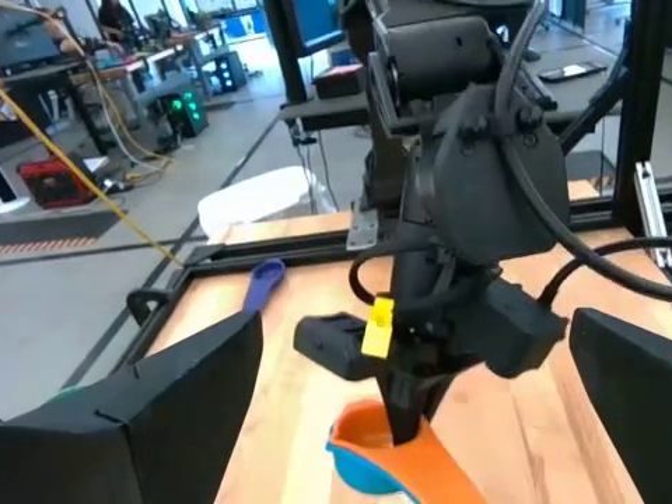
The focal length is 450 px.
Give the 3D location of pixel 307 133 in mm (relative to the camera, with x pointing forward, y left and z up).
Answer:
(1201, 72, 309)

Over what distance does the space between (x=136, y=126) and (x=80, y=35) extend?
0.925 m

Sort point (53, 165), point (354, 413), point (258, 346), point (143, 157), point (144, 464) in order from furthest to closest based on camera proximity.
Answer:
point (143, 157)
point (53, 165)
point (354, 413)
point (258, 346)
point (144, 464)

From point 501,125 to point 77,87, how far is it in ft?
16.225

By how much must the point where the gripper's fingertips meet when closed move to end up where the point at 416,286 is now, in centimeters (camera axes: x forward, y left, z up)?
(16.0, -2.8, 0.0)

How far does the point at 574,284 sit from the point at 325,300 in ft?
1.165

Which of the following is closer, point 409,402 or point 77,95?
point 409,402

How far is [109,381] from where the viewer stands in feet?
0.243

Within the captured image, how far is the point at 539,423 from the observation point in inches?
16.91

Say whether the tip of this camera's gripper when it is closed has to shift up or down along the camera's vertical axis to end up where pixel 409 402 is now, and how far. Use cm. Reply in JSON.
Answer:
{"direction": "down", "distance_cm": 7.4}

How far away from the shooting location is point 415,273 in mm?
269

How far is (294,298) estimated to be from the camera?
0.710 metres

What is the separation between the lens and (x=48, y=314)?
8.580 feet

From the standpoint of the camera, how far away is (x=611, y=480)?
36.7 centimetres

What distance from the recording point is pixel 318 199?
1524 millimetres

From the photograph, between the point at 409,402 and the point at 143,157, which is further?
the point at 143,157

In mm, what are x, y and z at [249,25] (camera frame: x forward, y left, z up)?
(5667, 1038, 2763)

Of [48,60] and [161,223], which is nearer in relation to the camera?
[161,223]

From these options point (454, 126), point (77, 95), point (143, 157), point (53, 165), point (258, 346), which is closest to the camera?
point (258, 346)

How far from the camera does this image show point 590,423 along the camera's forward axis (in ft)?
1.364

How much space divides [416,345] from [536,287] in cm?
40.5

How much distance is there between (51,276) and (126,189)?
1.325 metres

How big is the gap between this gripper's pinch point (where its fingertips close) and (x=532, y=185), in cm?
11.1

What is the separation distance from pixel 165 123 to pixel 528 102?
5543 millimetres

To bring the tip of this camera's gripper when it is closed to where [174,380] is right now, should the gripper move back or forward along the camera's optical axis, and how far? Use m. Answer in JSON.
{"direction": "back", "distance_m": 0.035}

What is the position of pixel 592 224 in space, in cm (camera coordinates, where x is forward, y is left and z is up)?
(67.6, -40.4, 4.3)

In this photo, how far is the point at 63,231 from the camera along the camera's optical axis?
3604 mm
